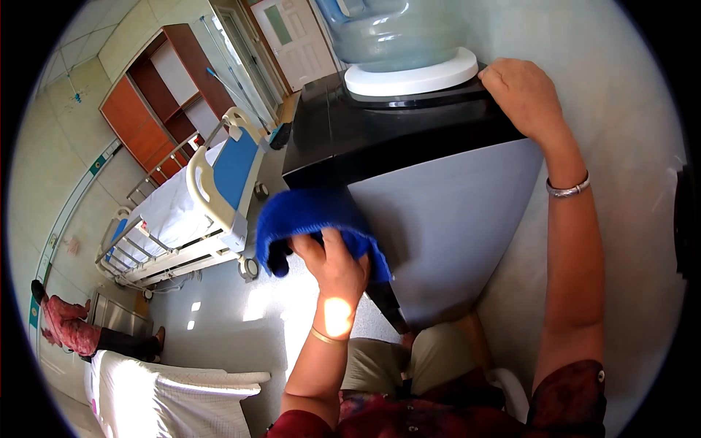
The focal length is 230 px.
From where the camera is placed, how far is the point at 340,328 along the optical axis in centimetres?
27.0

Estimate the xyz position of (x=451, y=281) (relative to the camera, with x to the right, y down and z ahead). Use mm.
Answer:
(225, 135, 452)

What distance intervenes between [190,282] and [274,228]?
2.06 meters

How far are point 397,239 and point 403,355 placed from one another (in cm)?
69.7

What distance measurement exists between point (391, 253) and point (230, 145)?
4.235ft

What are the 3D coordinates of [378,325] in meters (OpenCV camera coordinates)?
(0.137, 0.515, 1.022)

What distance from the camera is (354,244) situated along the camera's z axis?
232 mm

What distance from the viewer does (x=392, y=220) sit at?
0.835 feet

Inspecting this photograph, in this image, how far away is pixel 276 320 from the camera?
1.17 metres

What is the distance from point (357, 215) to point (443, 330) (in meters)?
0.49

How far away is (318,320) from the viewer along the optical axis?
280mm

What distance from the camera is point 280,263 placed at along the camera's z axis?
25.1 centimetres

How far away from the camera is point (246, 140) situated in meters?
1.33

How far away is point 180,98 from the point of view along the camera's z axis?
201.3 cm

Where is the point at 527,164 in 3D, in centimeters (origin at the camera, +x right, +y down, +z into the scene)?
(21.2, -6.8, 20.1)

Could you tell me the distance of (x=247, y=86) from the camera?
2.40 m

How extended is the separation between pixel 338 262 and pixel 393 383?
49.1cm
